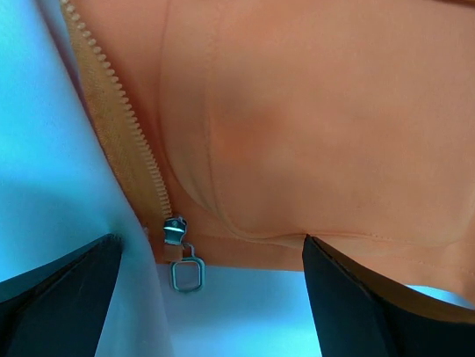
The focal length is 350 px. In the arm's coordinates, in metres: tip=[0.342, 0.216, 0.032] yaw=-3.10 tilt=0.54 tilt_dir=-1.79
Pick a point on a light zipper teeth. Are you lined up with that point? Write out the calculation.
Light zipper teeth: pixel (135, 130)
Spot straight below the gripper: (207, 230)
Error right in the picture ≈ -0.028 m
Error up in the picture ≈ 0.048 m
Picture right, in the arm's axes = (cos(yaw), sin(yaw)) = (cos(-3.10), sin(-3.10)) = (-0.999, -0.042)
Picture up, in the arm's axes = (-sin(yaw), cos(yaw)) = (0.042, -0.999)
Move = error right * picture right + error up * picture up = -0.028 * (-0.999, -0.042) + 0.048 * (0.042, -0.999) = (0.030, -0.047) m
Goal = tip + move = (0.342, 0.216) + (0.030, -0.047) = (0.372, 0.169) m
Length of the move = sqrt(0.030^2 + (-0.047)^2) = 0.056 m
Lined up (within 0.02 m)? 0.056 >= 0.02, so no
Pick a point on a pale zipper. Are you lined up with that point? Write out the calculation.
Pale zipper: pixel (175, 229)
Spot straight below the gripper: (207, 230)
Error right in the picture ≈ -0.015 m
Error up in the picture ≈ 0.003 m
Picture right, in the arm's axes = (cos(yaw), sin(yaw)) = (cos(-3.10), sin(-3.10)) = (-0.999, -0.042)
Picture up, in the arm's axes = (-sin(yaw), cos(yaw)) = (0.042, -0.999)
Move = error right * picture right + error up * picture up = -0.015 * (-0.999, -0.042) + 0.003 * (0.042, -0.999) = (0.015, -0.002) m
Goal = tip + move = (0.342, 0.216) + (0.015, -0.002) = (0.357, 0.214) m
Length of the move = sqrt(0.015^2 + (-0.002)^2) = 0.015 m
Lined up (within 0.02 m)? 0.015 < 0.02, so yes
